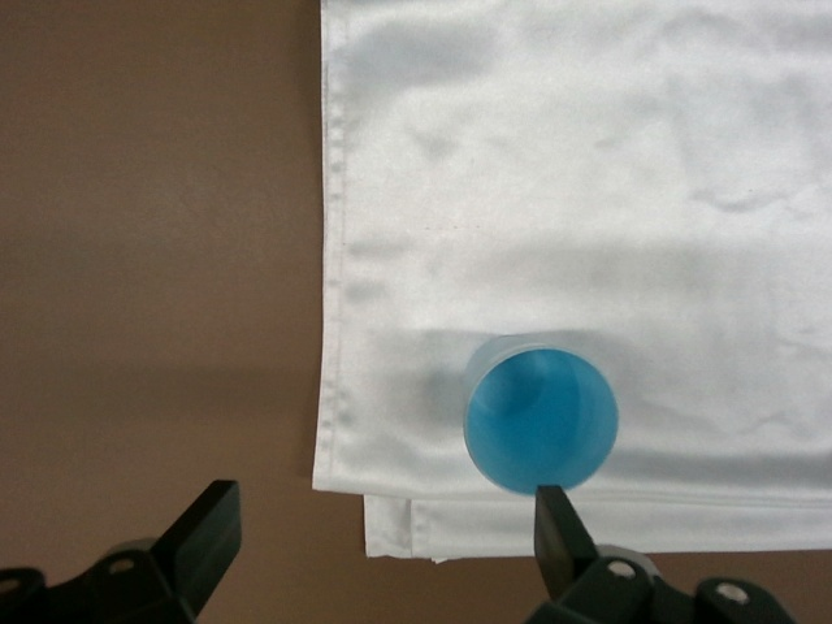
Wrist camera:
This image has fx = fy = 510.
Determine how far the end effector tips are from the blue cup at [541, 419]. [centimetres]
Roughly 17.3 centimetres.
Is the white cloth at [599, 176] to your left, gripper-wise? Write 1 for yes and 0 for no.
0
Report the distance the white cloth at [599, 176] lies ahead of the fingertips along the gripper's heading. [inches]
Roughly 6.1 inches.
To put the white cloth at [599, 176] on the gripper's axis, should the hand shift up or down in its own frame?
Up.
